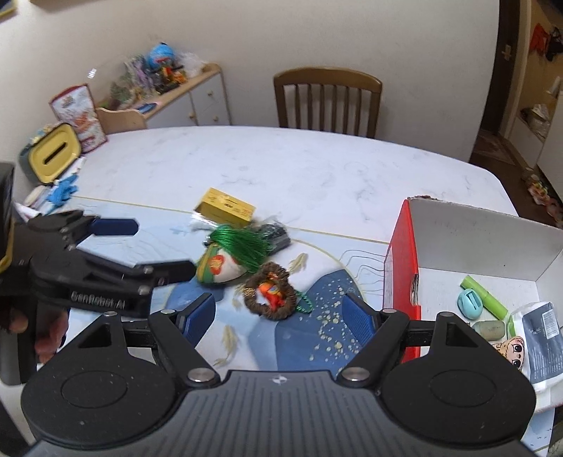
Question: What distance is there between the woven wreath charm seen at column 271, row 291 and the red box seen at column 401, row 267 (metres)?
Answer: 0.142 m

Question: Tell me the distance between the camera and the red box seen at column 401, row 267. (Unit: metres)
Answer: 0.226 m

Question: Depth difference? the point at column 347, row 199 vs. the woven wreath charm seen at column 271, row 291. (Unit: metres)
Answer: 0.117 m

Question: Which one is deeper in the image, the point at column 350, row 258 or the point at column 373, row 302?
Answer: the point at column 350, row 258

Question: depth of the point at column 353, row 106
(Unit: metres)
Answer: 1.006 m

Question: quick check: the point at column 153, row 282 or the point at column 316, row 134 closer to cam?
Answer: the point at column 153, row 282

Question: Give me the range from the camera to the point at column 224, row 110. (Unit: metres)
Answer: 1.202 m

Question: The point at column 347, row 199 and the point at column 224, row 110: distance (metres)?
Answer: 1.050 m

